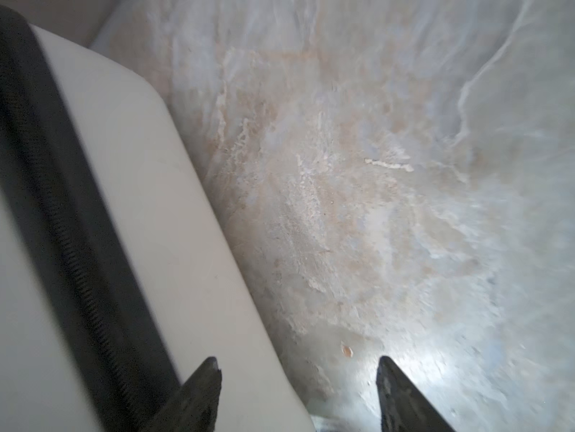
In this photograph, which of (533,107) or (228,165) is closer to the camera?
(533,107)

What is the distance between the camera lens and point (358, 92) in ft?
0.478

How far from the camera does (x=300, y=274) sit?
0.184 m

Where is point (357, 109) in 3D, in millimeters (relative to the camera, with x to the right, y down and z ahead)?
(42, -58, 147)

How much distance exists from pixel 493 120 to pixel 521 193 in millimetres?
36

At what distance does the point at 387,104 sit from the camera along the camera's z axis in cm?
13.9

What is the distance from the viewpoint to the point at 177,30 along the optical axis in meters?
0.200

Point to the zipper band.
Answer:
[54,224]

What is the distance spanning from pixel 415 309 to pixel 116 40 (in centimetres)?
32.5

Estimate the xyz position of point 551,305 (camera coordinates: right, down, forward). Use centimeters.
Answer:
(13.4, 4.2, 11.7)

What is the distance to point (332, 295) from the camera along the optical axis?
174 mm

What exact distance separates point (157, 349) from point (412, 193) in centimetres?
15.4

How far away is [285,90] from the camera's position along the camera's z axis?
0.167 meters

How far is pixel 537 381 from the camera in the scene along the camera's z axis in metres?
0.124

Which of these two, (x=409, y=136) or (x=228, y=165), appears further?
(x=228, y=165)

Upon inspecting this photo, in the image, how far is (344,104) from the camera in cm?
15.0

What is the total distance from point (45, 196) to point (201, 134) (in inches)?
4.78

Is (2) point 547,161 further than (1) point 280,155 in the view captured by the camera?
No
